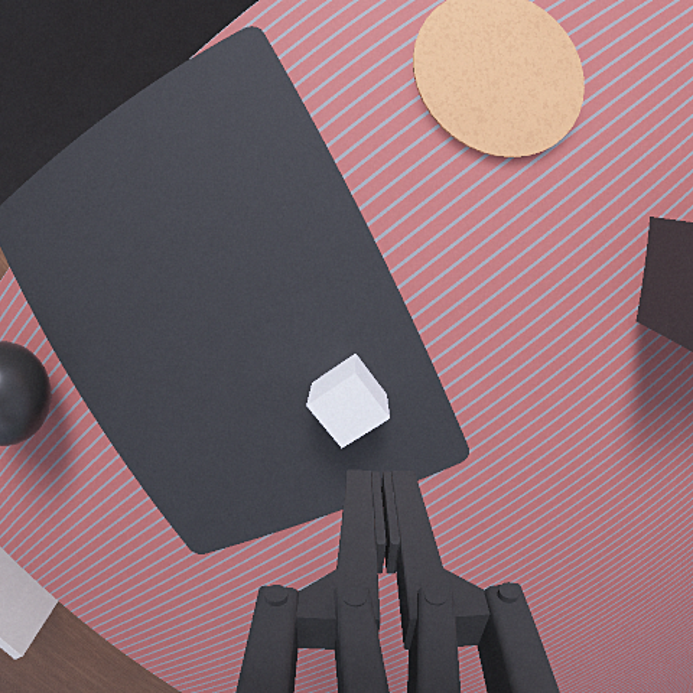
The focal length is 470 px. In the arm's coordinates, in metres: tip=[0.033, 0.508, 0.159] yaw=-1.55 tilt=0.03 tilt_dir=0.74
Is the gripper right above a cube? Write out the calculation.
Cube: at (348, 402)
Spot straight below the gripper: (369, 337)
Offset right in the image ≈ -0.011 m
Offset up in the image ≈ -0.026 m
Image right, in the arm's axes = (cos(yaw), sin(yaw)) = (cos(-1.55), sin(-1.55)) = (0.021, -1.000)
Image up, in the arm's axes = (-sin(yaw), cos(yaw)) = (1.000, 0.021)
Move = offset right * image right + offset up * image up = -0.011 * (0.021, -1.000) + (-0.026) * (1.000, 0.021) = (-0.026, 0.010) m
New position = tip + move = (0.033, 0.508) + (-0.026, 0.010) = (0.007, 0.518) m
Distance to move = sqrt((-0.026)^2 + 0.010^2) = 0.028 m
Lined up (within 0.02 m)? 0.028 >= 0.02, so no
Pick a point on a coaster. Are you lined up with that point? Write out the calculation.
Coaster: at (498, 75)
Spot straight below the gripper: (369, 337)
Offset right in the image ≈ 0.068 m
Offset up in the image ≈ 0.153 m
Image right, in the arm's axes = (cos(yaw), sin(yaw)) = (cos(-1.55), sin(-1.55)) = (0.021, -1.000)
Image up, in the arm's axes = (-sin(yaw), cos(yaw)) = (1.000, 0.021)
Move = offset right * image right + offset up * image up = 0.068 * (0.021, -1.000) + 0.153 * (1.000, 0.021) = (0.154, -0.065) m
New position = tip + move = (0.033, 0.508) + (0.154, -0.065) = (0.187, 0.443) m
Distance to move = sqrt(0.154^2 + (-0.065)^2) = 0.167 m
Lined up (within 0.02 m)? 0.167 >= 0.02, so no
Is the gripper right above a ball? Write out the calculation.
Ball: at (3, 393)
Spot straight below the gripper: (369, 337)
Offset right in the image ≈ -0.212 m
Offset up in the image ≈ -0.022 m
Image right, in the arm's axes = (cos(yaw), sin(yaw)) = (cos(-1.55), sin(-1.55)) = (0.021, -1.000)
Image up, in the arm's axes = (-sin(yaw), cos(yaw)) = (1.000, 0.021)
Move = offset right * image right + offset up * image up = -0.212 * (0.021, -1.000) + (-0.022) * (1.000, 0.021) = (-0.026, 0.212) m
New position = tip + move = (0.033, 0.508) + (-0.026, 0.212) = (0.007, 0.720) m
Distance to move = sqrt((-0.026)^2 + 0.212^2) = 0.214 m
Lined up (within 0.02 m)? 0.214 >= 0.02, so no
